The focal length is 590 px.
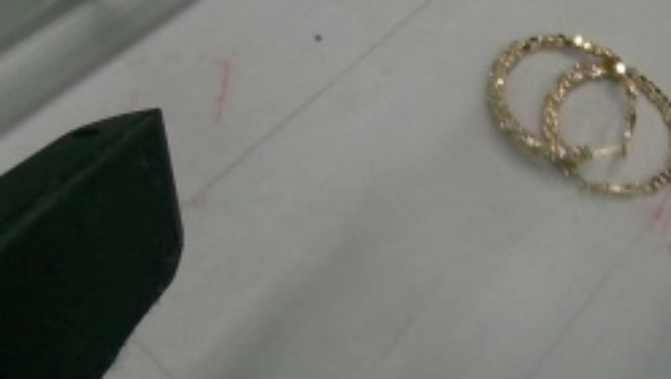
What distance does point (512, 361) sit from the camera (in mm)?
140

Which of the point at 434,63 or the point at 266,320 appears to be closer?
the point at 266,320

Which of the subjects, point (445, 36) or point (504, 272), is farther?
point (445, 36)

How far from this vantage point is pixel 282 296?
14.7 cm

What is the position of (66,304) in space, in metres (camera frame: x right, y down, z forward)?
(-0.029, 0.013, 0.071)

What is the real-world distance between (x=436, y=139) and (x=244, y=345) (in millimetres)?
73

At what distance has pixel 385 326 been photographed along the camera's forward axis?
5.67 inches

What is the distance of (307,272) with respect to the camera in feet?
0.49

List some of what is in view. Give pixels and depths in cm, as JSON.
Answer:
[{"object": "white table", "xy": [396, 337], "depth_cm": 14.3}]

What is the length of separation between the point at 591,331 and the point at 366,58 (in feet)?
0.32

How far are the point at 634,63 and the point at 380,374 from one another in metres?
0.12

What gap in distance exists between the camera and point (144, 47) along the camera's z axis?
0.17 m

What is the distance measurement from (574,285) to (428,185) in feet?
0.15

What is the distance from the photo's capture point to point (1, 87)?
6.60 inches

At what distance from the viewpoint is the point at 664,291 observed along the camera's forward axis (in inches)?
5.74

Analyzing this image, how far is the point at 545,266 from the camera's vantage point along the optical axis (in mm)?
148

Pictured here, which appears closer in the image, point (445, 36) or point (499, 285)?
point (499, 285)

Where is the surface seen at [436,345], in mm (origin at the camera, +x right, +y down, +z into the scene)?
(25, 38, 142)
